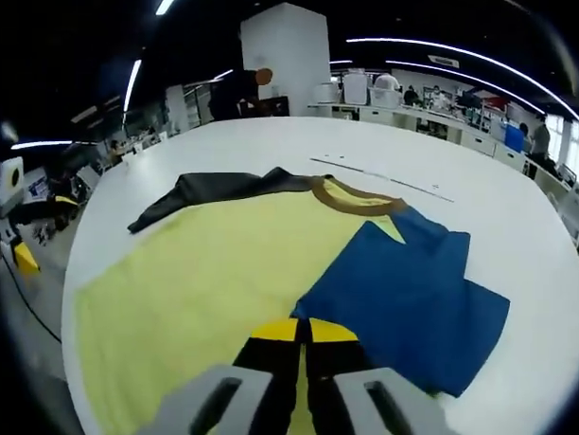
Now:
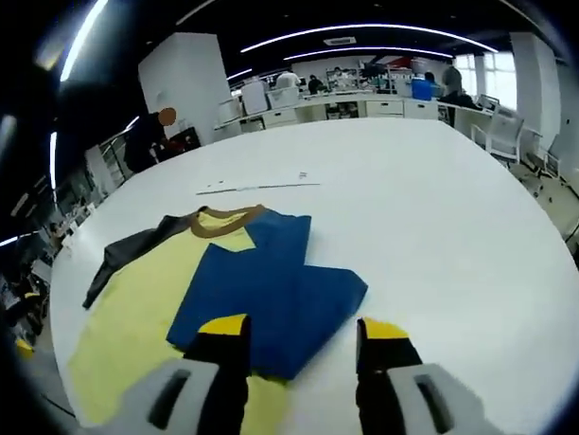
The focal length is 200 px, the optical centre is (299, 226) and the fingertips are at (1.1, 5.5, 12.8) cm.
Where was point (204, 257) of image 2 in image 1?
[358, 233]
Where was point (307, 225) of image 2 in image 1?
[467, 242]
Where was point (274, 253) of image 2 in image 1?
[435, 258]
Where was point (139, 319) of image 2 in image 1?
[213, 274]
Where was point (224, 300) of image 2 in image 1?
[377, 289]
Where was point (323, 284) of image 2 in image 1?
[488, 307]
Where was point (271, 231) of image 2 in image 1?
[423, 233]
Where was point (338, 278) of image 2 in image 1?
[497, 304]
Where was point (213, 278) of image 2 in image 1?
[366, 259]
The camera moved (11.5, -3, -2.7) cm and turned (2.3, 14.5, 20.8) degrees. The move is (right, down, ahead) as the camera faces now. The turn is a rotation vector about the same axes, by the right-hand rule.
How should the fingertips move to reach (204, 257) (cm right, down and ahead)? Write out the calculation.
In image 1: (358, 233)
Lens distortion: too large to triangulate
Depth ≈ 20.3 cm
Right of the camera ≈ -10.6 cm
Down from the camera ≈ 3.4 cm
Offset = (right, down, depth) - fingertips = (-10.6, 3.4, 20.3) - (1.1, 5.5, 12.8) = (-11.7, -2.1, 7.5) cm
Between the fingers? no
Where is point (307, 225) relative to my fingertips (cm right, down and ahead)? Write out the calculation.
In image 1: (467, 242)
Lens distortion: too large to triangulate
Depth ≈ 23.1 cm
Right of the camera = (x - centre x) × depth / focal length = (307 - 299) × 23.1 / 200 = 0.9 cm
Down from the camera = (y - centre y) × depth / focal length = (225 - 226) × 23.1 / 200 = -0.1 cm
Offset = (right, down, depth) - fingertips = (0.9, -0.1, 23.1) - (1.1, 5.5, 12.8) = (-0.2, -5.6, 10.3) cm
Between the fingers? no
